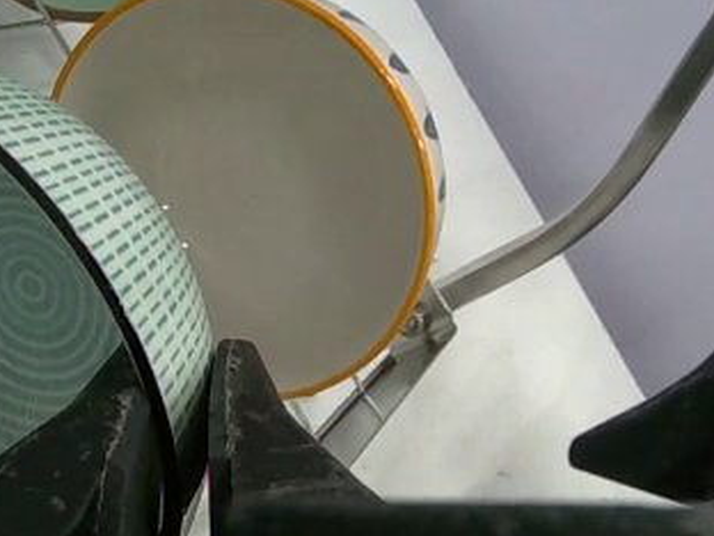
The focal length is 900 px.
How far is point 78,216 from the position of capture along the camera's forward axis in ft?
0.359

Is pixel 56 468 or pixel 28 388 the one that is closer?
pixel 56 468

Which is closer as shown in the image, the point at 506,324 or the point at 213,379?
the point at 213,379

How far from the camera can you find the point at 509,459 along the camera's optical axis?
48.6 cm

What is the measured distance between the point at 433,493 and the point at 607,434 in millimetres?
80

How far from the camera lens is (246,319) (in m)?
0.249

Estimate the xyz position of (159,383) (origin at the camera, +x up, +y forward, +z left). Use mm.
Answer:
(-15, 113, 25)

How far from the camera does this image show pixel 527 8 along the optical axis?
703 mm

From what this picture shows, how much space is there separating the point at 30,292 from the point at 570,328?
1.712 ft

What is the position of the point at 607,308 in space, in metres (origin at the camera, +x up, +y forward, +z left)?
(-0.031, 0.726, -0.189)

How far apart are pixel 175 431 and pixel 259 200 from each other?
5.18 inches

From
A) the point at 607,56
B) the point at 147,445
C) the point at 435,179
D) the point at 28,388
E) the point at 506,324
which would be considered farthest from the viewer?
the point at 607,56

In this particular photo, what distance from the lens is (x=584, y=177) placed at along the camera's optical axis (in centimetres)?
71.2

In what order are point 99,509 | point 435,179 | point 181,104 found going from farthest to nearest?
point 181,104, point 435,179, point 99,509

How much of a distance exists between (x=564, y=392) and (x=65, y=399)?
0.460 metres

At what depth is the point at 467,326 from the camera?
51.5 cm

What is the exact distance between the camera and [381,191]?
0.220m

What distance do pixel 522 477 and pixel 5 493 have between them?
43.6cm

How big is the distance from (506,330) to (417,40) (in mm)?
230

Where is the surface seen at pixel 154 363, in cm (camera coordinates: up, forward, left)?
(-1.2, 11.3, 2.6)

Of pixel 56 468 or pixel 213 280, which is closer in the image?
pixel 56 468

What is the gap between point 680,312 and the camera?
0.704 metres

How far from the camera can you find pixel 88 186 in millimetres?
115
